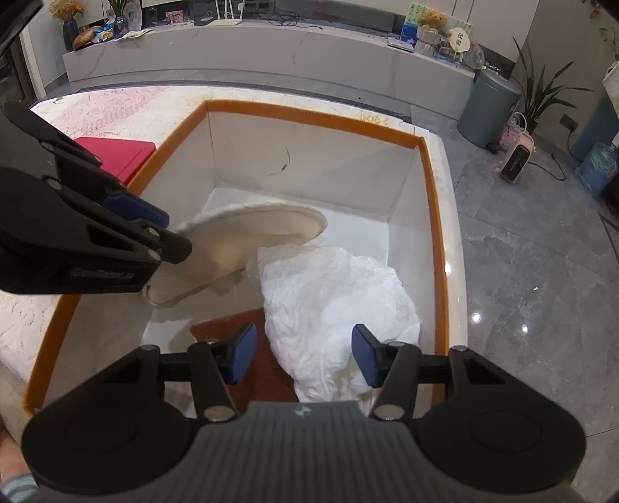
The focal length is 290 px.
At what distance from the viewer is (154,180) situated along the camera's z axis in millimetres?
193

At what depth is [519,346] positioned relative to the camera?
652 mm

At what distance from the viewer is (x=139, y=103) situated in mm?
423

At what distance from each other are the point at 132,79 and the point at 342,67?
132.4 centimetres

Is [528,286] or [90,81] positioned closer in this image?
[528,286]

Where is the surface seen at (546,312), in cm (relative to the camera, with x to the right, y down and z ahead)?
(80.1, 17.3, 71.7)

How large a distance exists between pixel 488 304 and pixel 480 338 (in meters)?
0.116

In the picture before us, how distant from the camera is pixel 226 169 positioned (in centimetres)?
29.0

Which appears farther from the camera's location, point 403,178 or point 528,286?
point 528,286

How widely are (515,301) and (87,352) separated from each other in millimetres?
990

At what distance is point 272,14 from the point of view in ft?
3.967

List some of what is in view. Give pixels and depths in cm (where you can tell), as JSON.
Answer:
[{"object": "box", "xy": [309, 114], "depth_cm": 22.2}, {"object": "white cloth", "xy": [341, 302]}, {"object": "cream cloth", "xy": [255, 228]}]

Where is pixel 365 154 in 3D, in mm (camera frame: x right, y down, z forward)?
(51, -95, 243)

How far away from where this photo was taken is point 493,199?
3.187 feet

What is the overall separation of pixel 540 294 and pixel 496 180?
1.825 ft

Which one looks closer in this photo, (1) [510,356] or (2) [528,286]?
(1) [510,356]

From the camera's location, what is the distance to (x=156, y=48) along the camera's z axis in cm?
125.2

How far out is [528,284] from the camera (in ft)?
2.528
